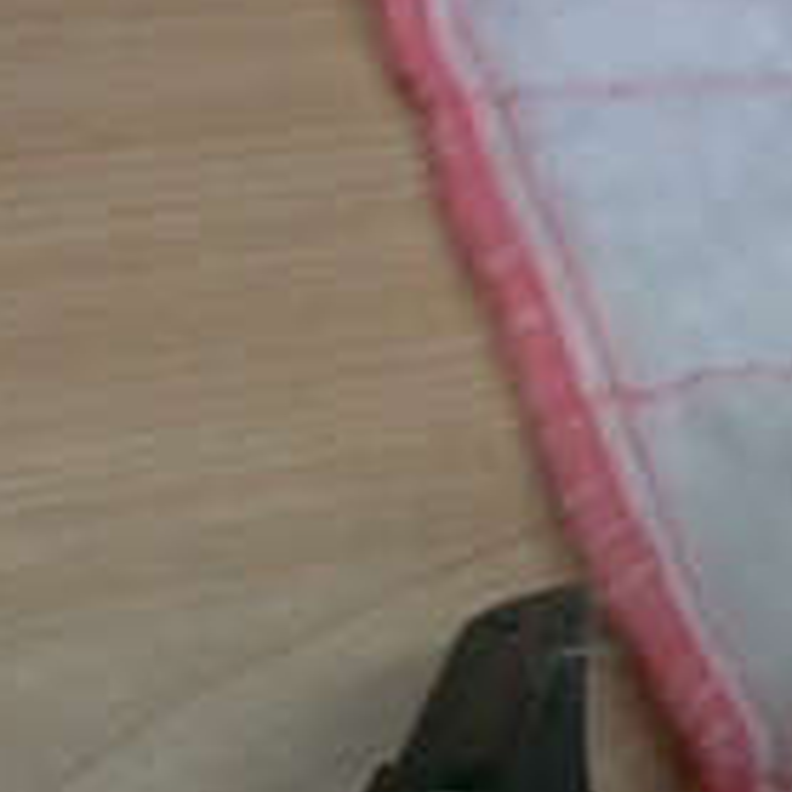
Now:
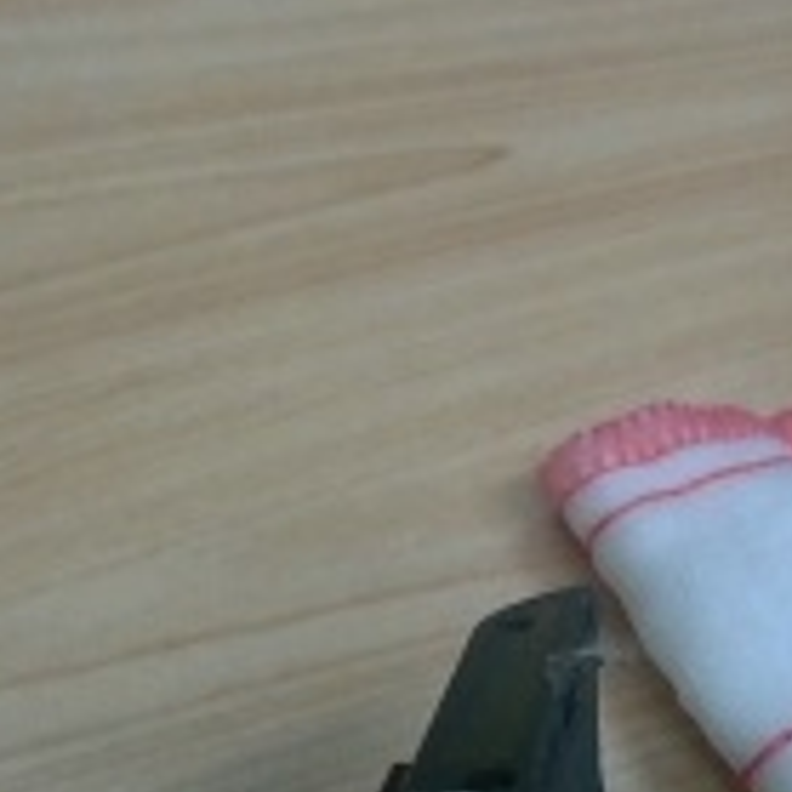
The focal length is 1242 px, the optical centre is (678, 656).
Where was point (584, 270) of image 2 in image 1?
out of view
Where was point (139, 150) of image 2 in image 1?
out of view
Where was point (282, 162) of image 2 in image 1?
out of view
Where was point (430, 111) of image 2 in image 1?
out of view
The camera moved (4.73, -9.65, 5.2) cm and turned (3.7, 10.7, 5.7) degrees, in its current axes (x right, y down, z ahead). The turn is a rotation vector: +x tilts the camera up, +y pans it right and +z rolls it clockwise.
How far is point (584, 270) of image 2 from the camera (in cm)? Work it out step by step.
In image 1: out of view, so can't triangulate
Estimated depth ≈ 18.4 cm
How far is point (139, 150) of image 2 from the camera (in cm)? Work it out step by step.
In image 1: out of view, so can't triangulate
Estimated depth ≈ 17.6 cm
